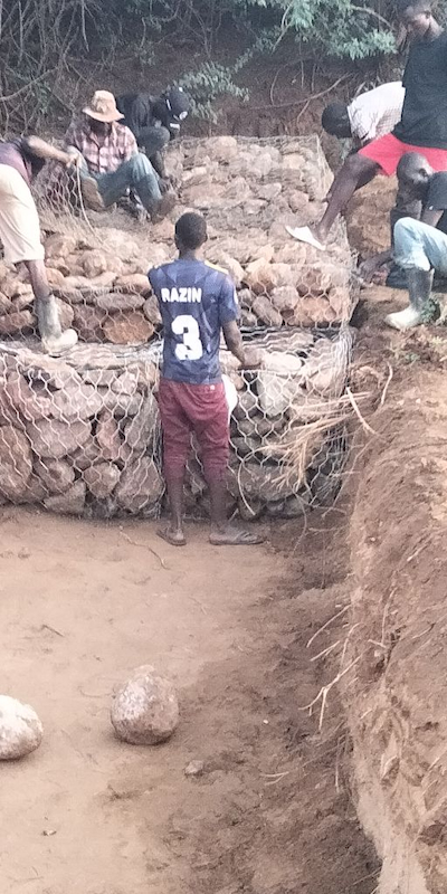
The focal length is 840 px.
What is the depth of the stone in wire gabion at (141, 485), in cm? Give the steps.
Opposite edges: (138, 458), (138, 515)
Actual size: about 32.0 cm
Apparent size = 515 - 458 = 57 px
Distance from the camera = focal length * actual size / apparent size = 840 * 32.0 / 57 = 471.6 cm
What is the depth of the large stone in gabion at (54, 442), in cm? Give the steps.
Opposite edges: (26, 431), (90, 435)
Actual size: about 35.1 cm
Apparent size = sqrt((90 - 26)^2 + (435 - 431)^2) = 64 px
Distance from the camera = focal length * actual size / apparent size = 840 * 35.1 / 64 = 460.7 cm
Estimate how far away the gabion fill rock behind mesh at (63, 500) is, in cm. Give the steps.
Opposite edges: (43, 500), (85, 500)
Actual size: about 23.7 cm
Apparent size = 85 - 43 = 42 px
Distance from the camera = focal length * actual size / apparent size = 840 * 23.7 / 42 = 474.0 cm
